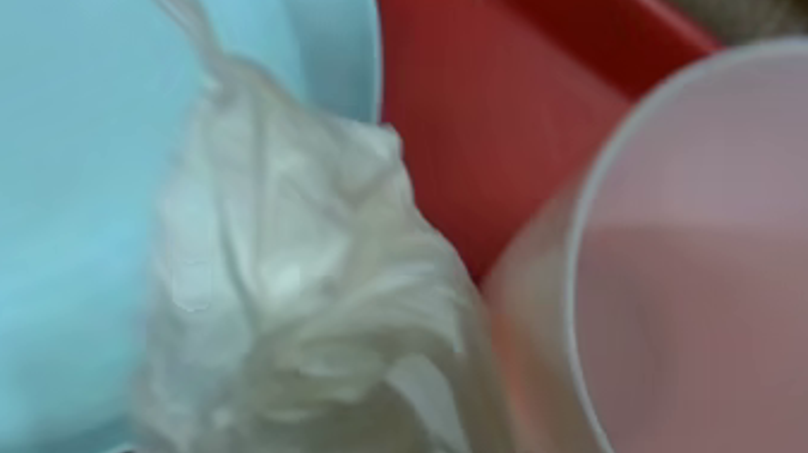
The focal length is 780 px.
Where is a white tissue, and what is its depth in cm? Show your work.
Location: (324, 427)
Opposite edges: (147, 353), (490, 353)
Apparent size = 490 - 147 = 343 px
Real size ~ 5.4 cm
Depth = focal length * real size / apparent size = 780 * 5.4 / 343 = 12.3 cm
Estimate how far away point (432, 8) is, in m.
0.20
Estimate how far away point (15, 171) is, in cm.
18.1
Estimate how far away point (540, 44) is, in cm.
19.6
